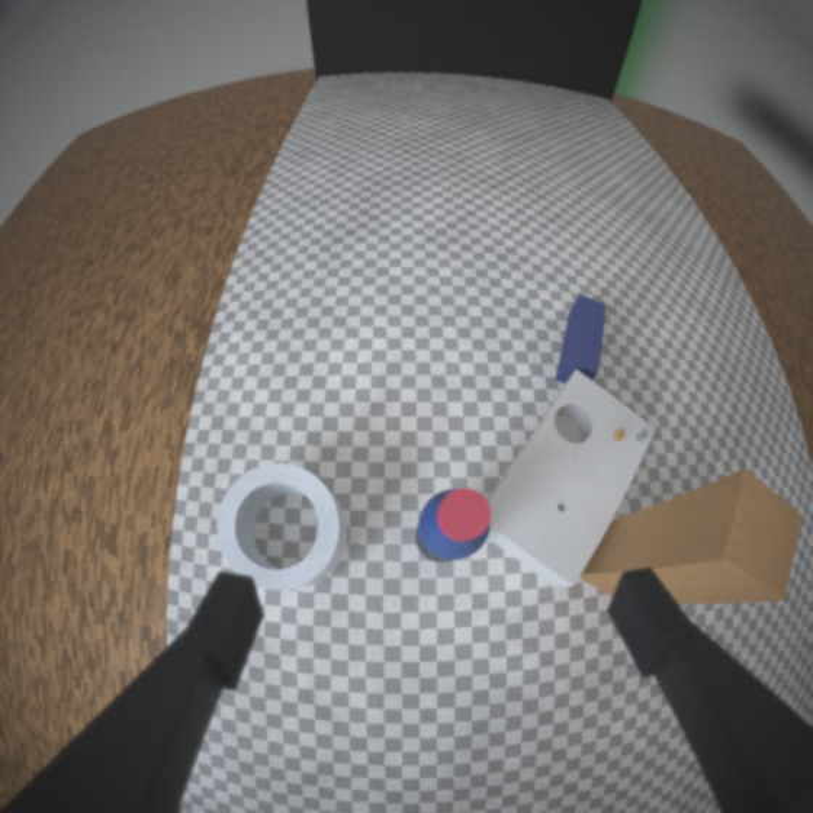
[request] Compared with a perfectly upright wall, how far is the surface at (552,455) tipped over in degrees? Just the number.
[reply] 90
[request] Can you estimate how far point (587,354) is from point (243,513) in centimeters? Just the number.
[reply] 37.9
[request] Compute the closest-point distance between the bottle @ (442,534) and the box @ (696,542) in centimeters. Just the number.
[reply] 11.3
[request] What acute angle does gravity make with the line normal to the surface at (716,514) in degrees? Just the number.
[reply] 90
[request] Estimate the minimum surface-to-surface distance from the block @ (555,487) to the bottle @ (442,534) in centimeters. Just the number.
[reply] 0.4
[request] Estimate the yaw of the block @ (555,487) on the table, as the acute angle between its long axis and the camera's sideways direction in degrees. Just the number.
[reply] 51
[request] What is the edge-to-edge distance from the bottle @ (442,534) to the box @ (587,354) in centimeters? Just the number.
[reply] 19.1
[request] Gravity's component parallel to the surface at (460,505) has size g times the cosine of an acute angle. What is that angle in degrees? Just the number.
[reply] 90
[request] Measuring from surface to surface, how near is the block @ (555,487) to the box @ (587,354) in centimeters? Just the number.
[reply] 0.8
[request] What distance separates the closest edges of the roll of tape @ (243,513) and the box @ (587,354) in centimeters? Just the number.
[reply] 26.9
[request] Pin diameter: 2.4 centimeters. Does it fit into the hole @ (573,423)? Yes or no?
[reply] Yes
